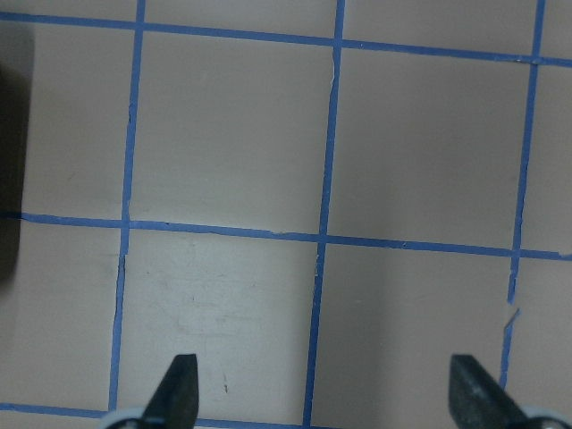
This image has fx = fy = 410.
The distance between the lens and pixel column 427, row 414 is 519 millimeters.
The estimated distance from pixel column 179, row 182 to pixel column 477, row 208 is 369 millimeters.
The distance separating pixel column 37, row 234 and pixel column 419, row 332 is roughly 484 millimeters.
Measured from the camera, pixel column 265, row 105 is 504 millimeters away.
In camera coordinates, pixel column 37, row 234 has a depth of 504 millimeters.
In this image, the depth of pixel column 477, row 208 is roughly 513 millimeters.
Relative to the camera, pixel column 419, row 332 sits at a depth of 516 millimeters.
